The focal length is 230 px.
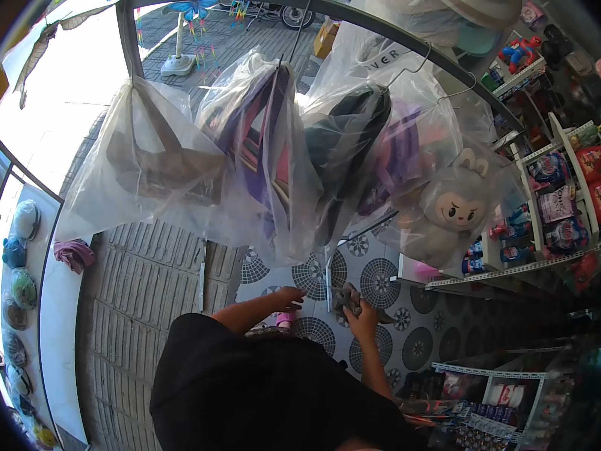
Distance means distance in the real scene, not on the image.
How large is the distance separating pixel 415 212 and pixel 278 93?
16.79 inches

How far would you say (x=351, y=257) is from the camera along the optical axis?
5.077ft

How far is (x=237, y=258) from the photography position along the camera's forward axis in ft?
4.329

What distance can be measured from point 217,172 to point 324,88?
51.0 cm

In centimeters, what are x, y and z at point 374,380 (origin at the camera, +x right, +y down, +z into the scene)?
(16.0, 34.4, 40.7)

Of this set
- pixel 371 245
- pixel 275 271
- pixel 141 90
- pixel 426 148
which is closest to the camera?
pixel 141 90

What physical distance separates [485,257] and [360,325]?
0.936 meters

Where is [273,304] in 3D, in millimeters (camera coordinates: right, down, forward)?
(-67, 191, 535)

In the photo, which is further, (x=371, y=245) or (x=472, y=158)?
(x=371, y=245)

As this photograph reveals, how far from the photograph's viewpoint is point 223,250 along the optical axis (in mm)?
1313

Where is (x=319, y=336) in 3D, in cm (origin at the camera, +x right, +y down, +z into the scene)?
(11.1, 69.4, 131.4)

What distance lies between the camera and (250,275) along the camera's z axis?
51.69 inches

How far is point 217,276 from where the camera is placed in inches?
49.81

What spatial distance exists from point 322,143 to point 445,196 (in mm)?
301

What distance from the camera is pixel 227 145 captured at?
0.431 meters

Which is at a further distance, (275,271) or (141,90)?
(275,271)

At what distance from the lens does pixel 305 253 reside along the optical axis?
1.762ft

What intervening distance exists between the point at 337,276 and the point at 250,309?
1.092 meters

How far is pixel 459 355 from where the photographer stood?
156.4cm

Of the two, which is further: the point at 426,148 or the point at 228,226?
the point at 228,226

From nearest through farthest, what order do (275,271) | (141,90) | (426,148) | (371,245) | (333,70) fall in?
(141,90), (426,148), (333,70), (275,271), (371,245)

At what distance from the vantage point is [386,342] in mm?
1419

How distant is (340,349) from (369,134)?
1374mm
